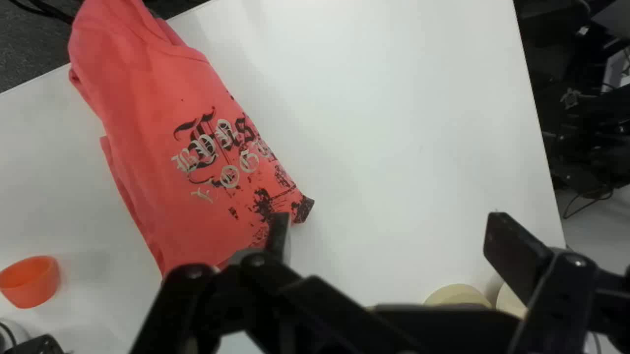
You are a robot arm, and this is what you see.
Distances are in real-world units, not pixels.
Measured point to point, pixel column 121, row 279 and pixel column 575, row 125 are 1215 millimetres apart.
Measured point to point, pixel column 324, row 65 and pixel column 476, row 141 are 242 millimetres apart.
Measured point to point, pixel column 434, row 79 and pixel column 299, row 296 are 447 millimetres apart.
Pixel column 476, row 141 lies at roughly 512 millimetres from the camera.
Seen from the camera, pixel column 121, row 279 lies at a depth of 497 millimetres.
